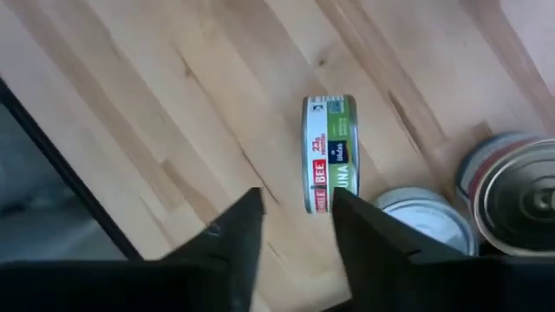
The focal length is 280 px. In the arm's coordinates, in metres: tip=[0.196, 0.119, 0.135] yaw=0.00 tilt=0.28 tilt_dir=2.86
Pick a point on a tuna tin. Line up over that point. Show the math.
Tuna tin: pixel (330, 152)
Going straight down, the gripper lands at: (322, 155)
Offset right in the image ≈ 0.005 m
Offset up in the image ≈ 0.003 m
Image right, in the arm's axes = (cos(yaw), sin(yaw)) = (cos(0.00), sin(0.00)) = (1.000, 0.000)
Image up, in the arm's axes = (-sin(yaw), cos(yaw)) = (0.000, 1.000)
Move = offset right × image right + offset up × image up = 0.005 × (1.000, 0.000) + 0.003 × (0.000, 1.000) = (0.005, 0.003) m
New position = tip + move = (0.196, 0.119) + (0.005, 0.003) = (0.201, 0.122) m
Length of the move = √(0.005² + 0.003²) = 0.006 m
Lined up before the move (within 0.02 m)? 0.006 < 0.02, so yes
